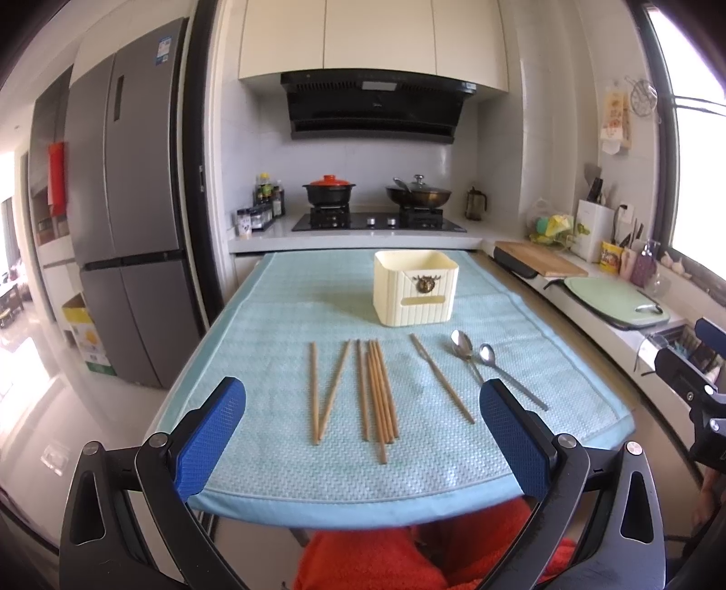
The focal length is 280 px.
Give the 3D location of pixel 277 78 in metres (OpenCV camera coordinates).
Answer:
(-0.377, -1.007, 0.935)

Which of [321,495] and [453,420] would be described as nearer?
[321,495]

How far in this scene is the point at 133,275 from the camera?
0.966m

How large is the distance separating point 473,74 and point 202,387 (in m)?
1.512

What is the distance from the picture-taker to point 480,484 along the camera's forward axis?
0.853ft

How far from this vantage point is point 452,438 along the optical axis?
32.5 centimetres

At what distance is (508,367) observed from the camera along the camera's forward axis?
0.452 meters

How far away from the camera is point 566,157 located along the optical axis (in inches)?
34.65

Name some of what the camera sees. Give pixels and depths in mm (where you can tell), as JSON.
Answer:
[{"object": "fridge", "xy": [123, 218]}, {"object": "cream utensil holder", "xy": [415, 288], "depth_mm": 541}, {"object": "light blue mat", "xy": [272, 326], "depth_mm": 573}]

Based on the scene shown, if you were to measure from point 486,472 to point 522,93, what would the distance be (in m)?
1.403

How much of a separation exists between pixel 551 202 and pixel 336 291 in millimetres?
1096

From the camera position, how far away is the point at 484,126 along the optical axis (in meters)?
1.253

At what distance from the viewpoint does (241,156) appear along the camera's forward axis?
106.7 cm

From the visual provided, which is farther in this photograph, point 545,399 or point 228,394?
point 545,399

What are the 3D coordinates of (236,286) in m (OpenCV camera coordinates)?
(-0.520, -0.058, 1.092)

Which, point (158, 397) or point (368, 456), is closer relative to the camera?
point (368, 456)

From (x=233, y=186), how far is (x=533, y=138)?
1355mm

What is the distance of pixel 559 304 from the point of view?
1.992ft
